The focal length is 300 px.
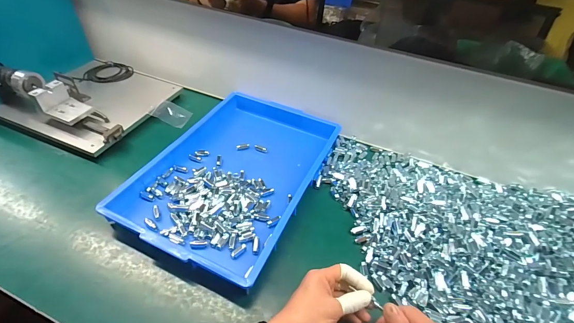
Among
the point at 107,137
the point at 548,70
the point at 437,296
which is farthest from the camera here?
the point at 548,70

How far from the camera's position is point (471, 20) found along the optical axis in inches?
70.54

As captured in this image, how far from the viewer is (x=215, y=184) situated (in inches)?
22.48

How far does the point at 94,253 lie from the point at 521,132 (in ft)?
2.688

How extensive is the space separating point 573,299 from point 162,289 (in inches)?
23.05

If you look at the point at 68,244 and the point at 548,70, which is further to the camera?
the point at 548,70

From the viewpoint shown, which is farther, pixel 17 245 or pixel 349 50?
pixel 349 50

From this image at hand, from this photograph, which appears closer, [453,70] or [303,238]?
[303,238]

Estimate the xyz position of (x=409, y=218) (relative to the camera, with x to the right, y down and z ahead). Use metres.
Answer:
(0.212, 0.099, 0.526)

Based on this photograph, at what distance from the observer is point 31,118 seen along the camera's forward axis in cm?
67.3

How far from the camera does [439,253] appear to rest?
48.6 cm

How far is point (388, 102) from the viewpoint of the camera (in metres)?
0.707

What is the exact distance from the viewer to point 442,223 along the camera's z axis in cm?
51.4

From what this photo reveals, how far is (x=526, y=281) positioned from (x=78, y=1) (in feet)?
3.670

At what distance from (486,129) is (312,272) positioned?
51.6cm

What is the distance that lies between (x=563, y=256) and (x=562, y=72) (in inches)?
30.51

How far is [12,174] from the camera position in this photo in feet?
1.952

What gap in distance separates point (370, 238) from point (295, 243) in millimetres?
129

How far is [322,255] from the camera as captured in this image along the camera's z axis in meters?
0.509

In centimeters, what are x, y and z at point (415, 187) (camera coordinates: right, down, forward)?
(25.7, 5.3, 60.6)

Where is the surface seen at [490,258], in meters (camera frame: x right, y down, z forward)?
(0.319, 0.153, 0.478)

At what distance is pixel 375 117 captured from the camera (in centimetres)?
72.5

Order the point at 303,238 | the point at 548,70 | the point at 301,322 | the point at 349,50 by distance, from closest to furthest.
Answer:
1. the point at 301,322
2. the point at 303,238
3. the point at 349,50
4. the point at 548,70
